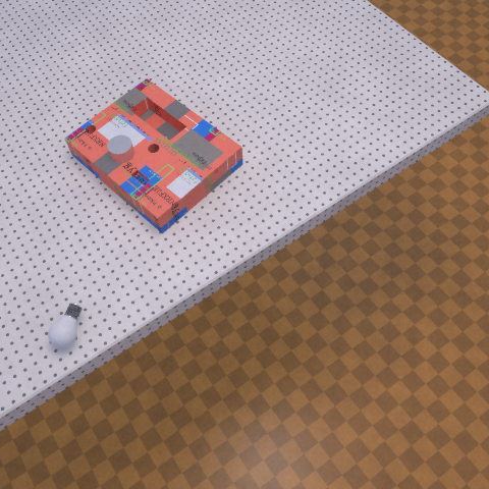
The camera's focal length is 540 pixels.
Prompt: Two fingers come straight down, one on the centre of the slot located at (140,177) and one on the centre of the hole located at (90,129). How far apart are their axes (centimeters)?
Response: approx. 9.5 cm

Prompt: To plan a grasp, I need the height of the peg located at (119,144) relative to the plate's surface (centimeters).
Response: approx. 1.6 cm

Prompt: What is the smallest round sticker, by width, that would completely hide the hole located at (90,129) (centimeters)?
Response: approx. 1.2 cm

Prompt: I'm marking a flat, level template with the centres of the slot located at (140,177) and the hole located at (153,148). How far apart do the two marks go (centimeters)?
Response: approx. 4.1 cm

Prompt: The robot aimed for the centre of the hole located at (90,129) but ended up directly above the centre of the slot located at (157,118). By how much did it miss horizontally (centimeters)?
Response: approx. 7.8 cm

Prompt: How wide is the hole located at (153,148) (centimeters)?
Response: approx. 1.3 cm

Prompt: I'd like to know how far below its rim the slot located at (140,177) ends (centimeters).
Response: approx. 0.6 cm

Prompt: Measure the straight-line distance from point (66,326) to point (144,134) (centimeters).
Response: approx. 23.2 cm

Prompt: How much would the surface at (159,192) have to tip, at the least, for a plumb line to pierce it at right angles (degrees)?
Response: approx. 0 degrees

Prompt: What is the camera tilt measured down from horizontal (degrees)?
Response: approx. 61 degrees

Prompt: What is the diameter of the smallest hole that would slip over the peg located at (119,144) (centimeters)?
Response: approx. 2.6 cm

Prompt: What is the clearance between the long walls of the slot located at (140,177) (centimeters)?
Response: approx. 0.9 cm

